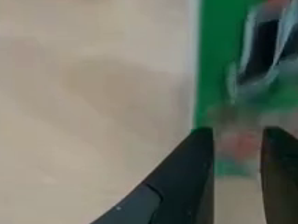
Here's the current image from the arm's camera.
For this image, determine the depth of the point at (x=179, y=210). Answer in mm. Maybe 66 mm.
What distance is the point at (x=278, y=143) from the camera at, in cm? It's about 9.2 cm away.
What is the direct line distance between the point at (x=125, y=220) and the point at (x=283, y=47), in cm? Somewhere around 5.0 cm.
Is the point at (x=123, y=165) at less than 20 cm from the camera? yes
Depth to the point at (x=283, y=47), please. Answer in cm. It's roughly 9.0 cm from the lens.
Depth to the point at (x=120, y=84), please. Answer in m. The camera is 0.169 m from the point at (x=120, y=84).
